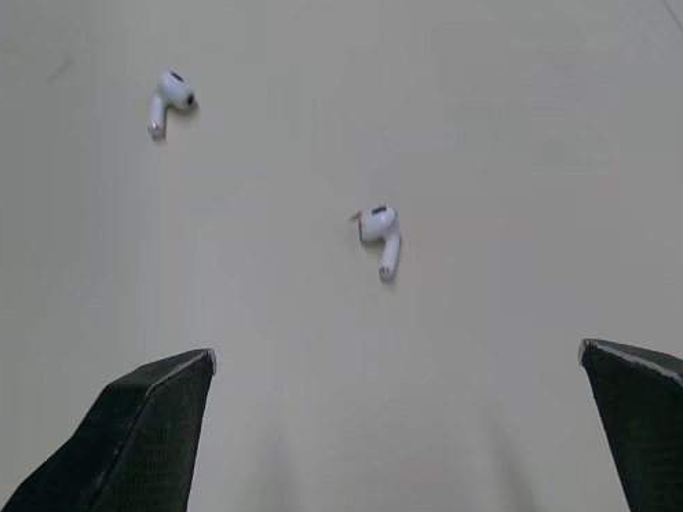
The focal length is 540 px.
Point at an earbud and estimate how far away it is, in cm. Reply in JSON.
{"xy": [172, 92], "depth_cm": 23.1}
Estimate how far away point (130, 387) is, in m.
0.077
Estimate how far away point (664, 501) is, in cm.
7.7
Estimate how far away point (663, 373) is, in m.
0.077
